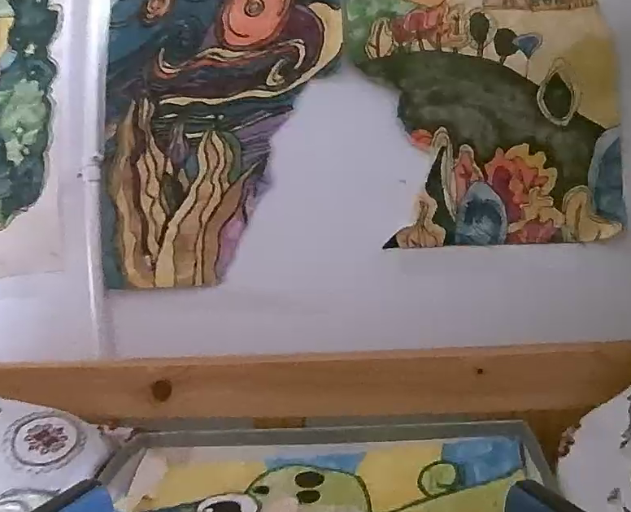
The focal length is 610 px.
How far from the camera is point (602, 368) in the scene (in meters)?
0.466

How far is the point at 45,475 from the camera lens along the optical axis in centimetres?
42.3

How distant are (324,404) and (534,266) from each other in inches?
9.17

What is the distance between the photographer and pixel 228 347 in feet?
1.929

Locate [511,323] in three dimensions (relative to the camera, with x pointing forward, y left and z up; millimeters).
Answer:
(547, -183, -60)

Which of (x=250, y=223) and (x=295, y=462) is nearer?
(x=295, y=462)

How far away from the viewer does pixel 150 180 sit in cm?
59.8

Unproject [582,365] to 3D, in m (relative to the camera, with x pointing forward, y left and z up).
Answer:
(0.469, -0.224, -0.086)

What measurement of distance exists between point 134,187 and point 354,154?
8.75 inches

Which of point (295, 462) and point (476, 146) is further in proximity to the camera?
point (476, 146)

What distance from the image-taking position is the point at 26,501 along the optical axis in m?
0.397

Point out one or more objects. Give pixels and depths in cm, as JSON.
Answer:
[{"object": "wooden rail", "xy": [302, 380], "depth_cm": 51.0}]

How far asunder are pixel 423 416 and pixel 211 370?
0.615ft

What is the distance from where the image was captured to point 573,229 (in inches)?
21.18

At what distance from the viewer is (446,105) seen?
554 millimetres

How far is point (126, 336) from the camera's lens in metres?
0.603

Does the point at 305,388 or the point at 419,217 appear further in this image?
the point at 419,217

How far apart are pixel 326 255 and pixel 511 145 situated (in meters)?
0.205
